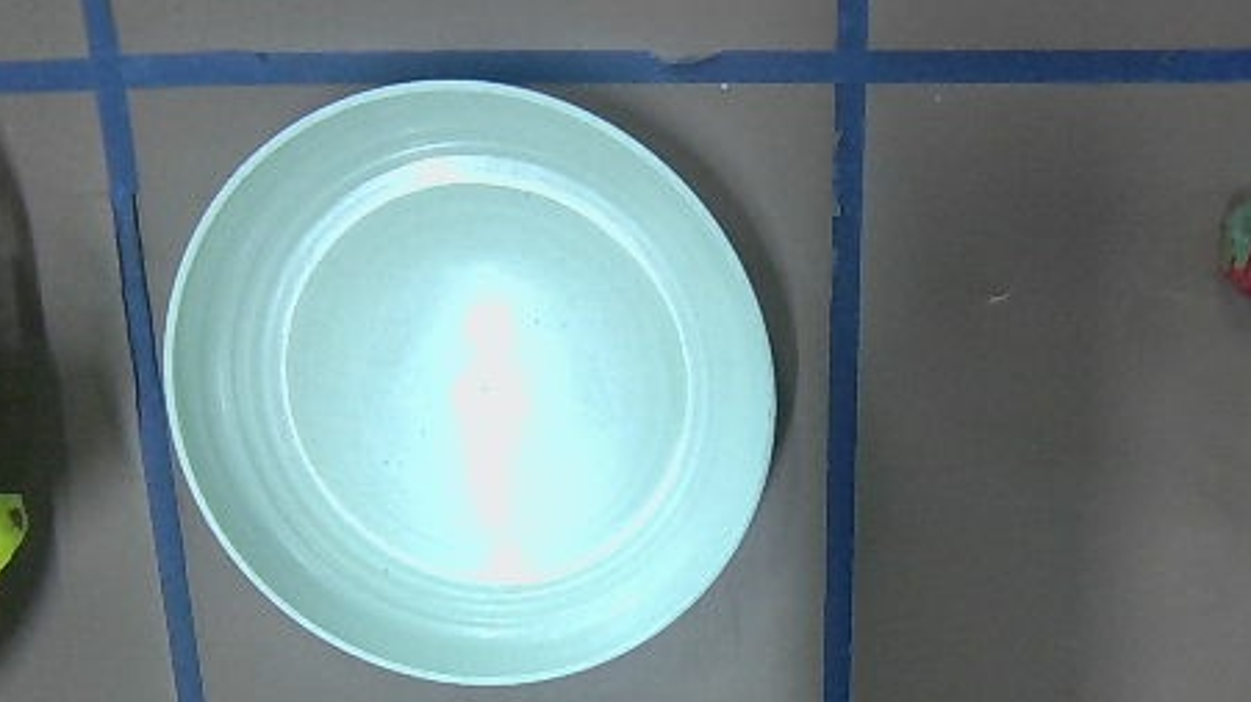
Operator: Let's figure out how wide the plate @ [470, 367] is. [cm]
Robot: 19.5
